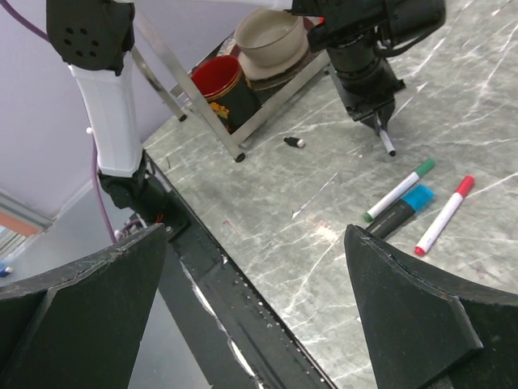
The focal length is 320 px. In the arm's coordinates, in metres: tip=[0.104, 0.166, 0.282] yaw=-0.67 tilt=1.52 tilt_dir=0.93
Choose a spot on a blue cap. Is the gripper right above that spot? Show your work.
Blue cap: at (419, 198)
Spot straight below the gripper: (372, 344)
Gap right in the picture ≈ 0.092 m
Gap up in the picture ≈ 0.164 m
Picture right, in the arm's axes = (cos(yaw), sin(yaw)) = (cos(-0.67), sin(-0.67)) = (0.784, -0.621)
Picture up, in the arm's axes = (-sin(yaw), cos(yaw)) = (0.621, 0.784)
Move = gap right × picture right + gap up × picture up = 0.092 × (0.784, -0.621) + 0.164 × (0.621, 0.784) = (0.174, 0.071) m
Goal = tip + move = (0.104, 0.166) + (0.174, 0.071) = (0.278, 0.237) m
Length of the move = √(0.174² + 0.071²) = 0.188 m
Lined up (within 0.02 m)? 0.188 ≥ 0.02, so no
